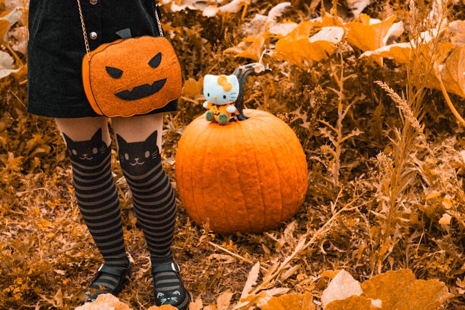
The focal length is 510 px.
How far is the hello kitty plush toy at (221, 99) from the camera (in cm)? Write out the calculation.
Opposite edges: (221, 74), (221, 124)
Real size ≈ 20.3 cm
Size in pixels = 124 - 74 = 50 px
Distance from the camera = focal length * real size / size in pixels = 510 * 20.3 / 50 = 207.1 cm
